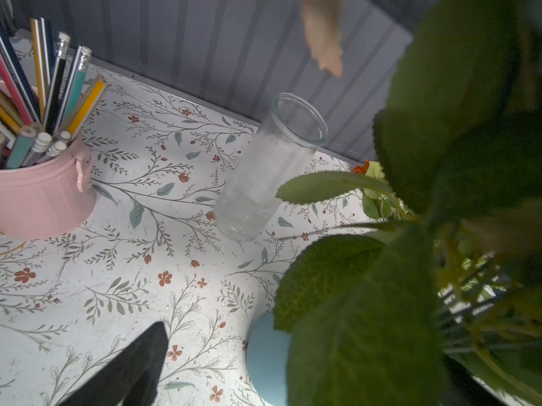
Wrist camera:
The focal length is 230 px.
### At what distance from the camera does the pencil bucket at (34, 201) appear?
The depth is 212 millimetres.

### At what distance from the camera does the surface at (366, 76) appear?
The depth is 474 millimetres.

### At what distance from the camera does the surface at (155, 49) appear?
The depth is 434 millimetres.

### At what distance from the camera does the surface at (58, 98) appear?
The depth is 215 millimetres.

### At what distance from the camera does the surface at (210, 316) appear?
The depth is 289 millimetres.

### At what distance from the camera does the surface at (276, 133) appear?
The depth is 222 millimetres.

